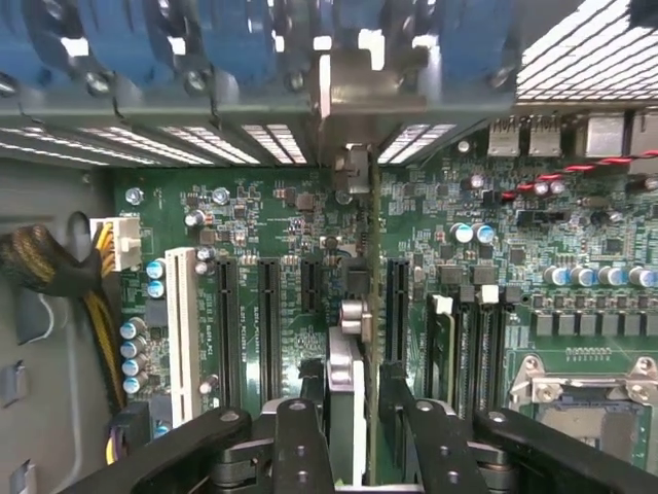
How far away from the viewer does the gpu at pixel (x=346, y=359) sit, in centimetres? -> 13
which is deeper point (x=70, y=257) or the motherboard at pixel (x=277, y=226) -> motherboard at pixel (x=277, y=226)
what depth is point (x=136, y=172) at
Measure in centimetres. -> 19
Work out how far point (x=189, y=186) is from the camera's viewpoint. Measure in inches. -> 8
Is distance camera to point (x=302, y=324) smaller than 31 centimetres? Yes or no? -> yes
